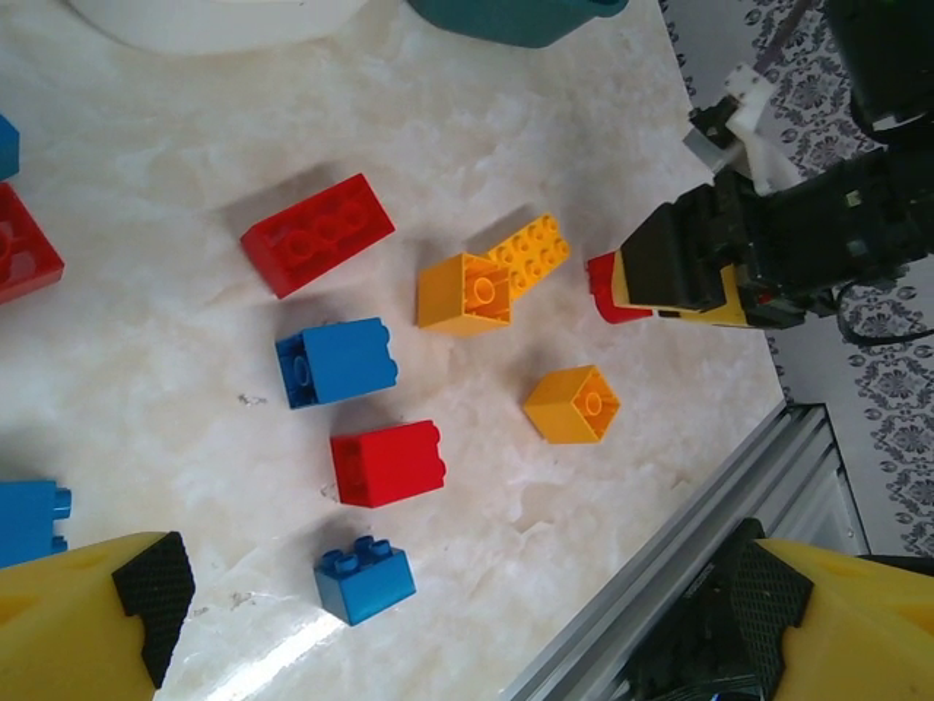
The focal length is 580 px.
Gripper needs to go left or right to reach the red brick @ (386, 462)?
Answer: Left
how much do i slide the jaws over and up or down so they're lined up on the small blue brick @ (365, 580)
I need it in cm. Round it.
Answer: Left by 4 centimeters, down by 11 centimeters
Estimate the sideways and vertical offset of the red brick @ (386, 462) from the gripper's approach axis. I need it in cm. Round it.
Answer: Left by 3 centimeters, down by 8 centimeters
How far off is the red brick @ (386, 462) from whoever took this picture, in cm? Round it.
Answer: ~25 centimeters
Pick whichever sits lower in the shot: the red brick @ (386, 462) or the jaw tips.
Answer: The jaw tips
